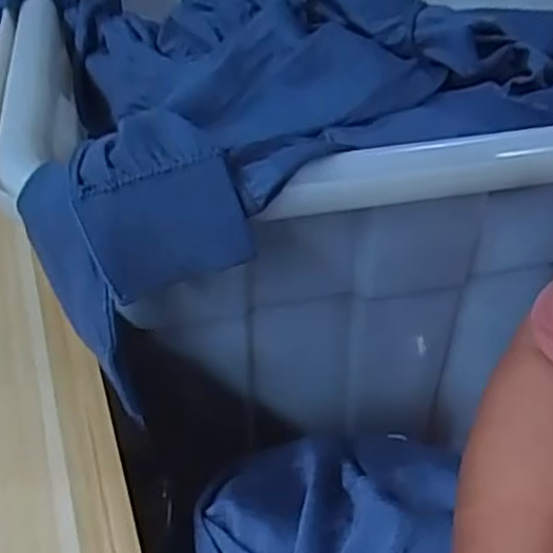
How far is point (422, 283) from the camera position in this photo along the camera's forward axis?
544 millimetres

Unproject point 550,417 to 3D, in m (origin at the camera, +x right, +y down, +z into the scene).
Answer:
(0.123, 0.063, 0.310)

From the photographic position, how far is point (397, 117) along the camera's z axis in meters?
0.49

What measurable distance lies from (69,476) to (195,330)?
0.581 feet

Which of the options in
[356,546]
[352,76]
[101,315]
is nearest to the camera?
[356,546]

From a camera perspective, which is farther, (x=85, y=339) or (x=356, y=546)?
(x=85, y=339)

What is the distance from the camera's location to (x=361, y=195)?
1.407ft

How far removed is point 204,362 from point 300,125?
0.650 feet

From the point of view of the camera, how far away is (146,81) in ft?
1.85

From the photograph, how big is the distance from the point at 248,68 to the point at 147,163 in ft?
0.54

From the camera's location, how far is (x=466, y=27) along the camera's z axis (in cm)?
53.5

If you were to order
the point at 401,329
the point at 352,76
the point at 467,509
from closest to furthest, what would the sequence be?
the point at 467,509
the point at 352,76
the point at 401,329

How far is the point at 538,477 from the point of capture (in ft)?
0.97

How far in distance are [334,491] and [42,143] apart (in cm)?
29.5

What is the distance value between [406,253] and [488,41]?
0.18 metres

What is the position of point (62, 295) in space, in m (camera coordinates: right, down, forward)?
(-0.126, 0.012, 0.422)

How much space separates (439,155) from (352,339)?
191mm

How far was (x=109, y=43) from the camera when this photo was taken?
2.031 feet

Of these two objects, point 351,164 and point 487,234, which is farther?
point 487,234

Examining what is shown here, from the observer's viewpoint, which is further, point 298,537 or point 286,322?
point 286,322

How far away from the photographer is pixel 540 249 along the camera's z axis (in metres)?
0.55

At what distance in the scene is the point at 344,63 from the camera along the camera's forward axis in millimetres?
524

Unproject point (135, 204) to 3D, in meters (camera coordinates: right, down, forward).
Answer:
(-0.077, -0.039, 0.393)
